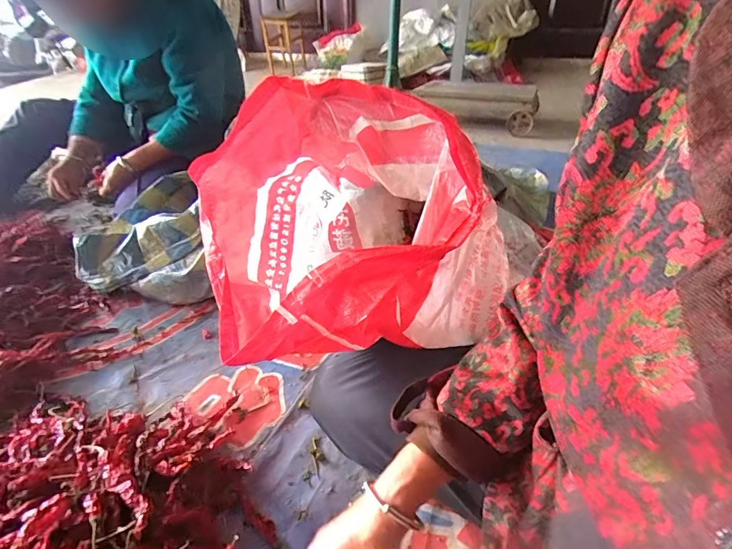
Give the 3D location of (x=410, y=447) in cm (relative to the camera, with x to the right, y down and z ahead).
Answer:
(3.9, 15.2, 35.7)

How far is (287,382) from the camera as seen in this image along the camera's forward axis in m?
0.640

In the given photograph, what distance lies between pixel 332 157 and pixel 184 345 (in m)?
0.413

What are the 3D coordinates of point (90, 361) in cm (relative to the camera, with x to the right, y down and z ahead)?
(-45.3, 14.3, 66.7)

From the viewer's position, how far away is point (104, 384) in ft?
2.101

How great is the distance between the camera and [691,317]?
0.453 feet

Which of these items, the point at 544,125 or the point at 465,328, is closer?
the point at 465,328

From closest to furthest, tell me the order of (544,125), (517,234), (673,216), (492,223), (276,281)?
(673,216) < (492,223) < (276,281) < (517,234) < (544,125)

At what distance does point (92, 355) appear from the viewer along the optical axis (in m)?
0.675

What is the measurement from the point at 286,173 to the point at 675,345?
528 mm

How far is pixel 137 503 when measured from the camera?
394mm

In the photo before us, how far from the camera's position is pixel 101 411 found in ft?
1.923

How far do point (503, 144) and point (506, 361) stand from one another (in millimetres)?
1640

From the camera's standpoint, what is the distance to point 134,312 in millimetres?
779

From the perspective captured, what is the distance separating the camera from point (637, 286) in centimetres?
18.4

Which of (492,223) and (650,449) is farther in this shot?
(492,223)

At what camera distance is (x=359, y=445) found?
1.591ft

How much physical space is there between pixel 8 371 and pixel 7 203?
1.053 metres

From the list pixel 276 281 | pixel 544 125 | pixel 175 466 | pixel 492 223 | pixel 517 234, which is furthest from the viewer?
pixel 544 125

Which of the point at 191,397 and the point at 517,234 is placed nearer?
the point at 191,397

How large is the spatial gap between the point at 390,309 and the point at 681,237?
0.966 feet

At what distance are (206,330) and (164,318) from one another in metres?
0.103

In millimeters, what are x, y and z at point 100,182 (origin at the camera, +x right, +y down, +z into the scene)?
(-660, -229, 1008)
